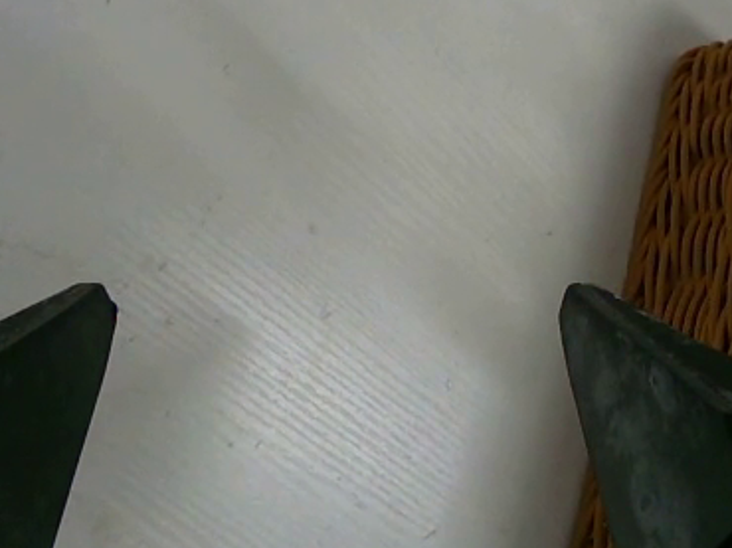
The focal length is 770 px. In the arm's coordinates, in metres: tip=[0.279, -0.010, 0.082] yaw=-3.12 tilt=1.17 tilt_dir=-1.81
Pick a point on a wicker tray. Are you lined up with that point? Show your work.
Wicker tray: pixel (725, 220)
Going straight down, the gripper lands at: (202, 327)
Offset right in the picture ≈ 0.168 m
Offset up in the picture ≈ 0.039 m
Picture right, in the arm's axes = (cos(yaw), sin(yaw)) = (cos(-3.12), sin(-3.12)) = (-1.000, -0.022)
Picture up, in the arm's axes = (-sin(yaw), cos(yaw)) = (0.022, -1.000)
Move = offset right × picture right + offset up × picture up = 0.168 × (-1.000, -0.022) + 0.039 × (0.022, -1.000) = (-0.167, -0.043) m
Target = tip + move = (0.279, -0.010) + (-0.167, -0.043) = (0.112, -0.053) m
Length of the move = √((-0.167)² + (-0.043)²) = 0.172 m
Lined up (within 0.02 m)? 0.172 ≥ 0.02, so no
